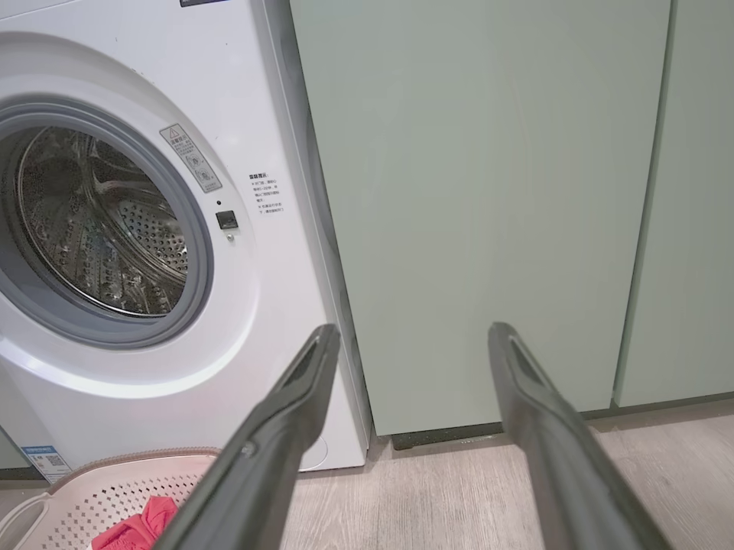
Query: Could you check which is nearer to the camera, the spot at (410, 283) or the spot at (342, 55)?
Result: spot at (342, 55)
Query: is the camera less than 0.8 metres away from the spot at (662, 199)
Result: Yes
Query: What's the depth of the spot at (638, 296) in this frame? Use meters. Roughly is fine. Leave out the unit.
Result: 0.52
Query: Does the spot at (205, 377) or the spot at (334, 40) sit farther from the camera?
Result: spot at (205, 377)
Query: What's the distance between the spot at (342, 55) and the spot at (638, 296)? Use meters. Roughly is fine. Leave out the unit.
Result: 0.52
